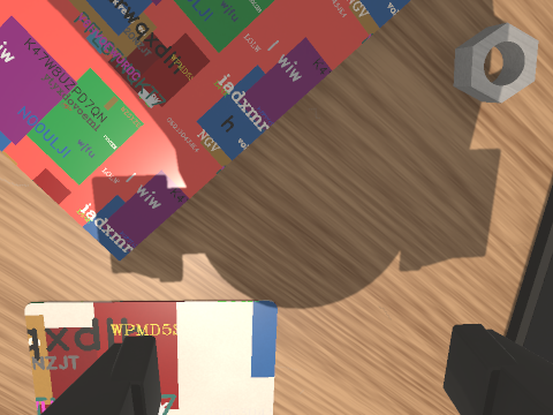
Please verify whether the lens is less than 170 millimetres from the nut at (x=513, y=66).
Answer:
yes
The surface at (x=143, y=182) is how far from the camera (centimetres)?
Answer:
12.6
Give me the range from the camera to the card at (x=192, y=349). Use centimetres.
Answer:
15.3
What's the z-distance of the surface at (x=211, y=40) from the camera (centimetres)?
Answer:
11.8
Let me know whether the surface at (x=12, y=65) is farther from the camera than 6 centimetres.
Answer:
yes
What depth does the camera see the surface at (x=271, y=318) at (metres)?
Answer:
0.153
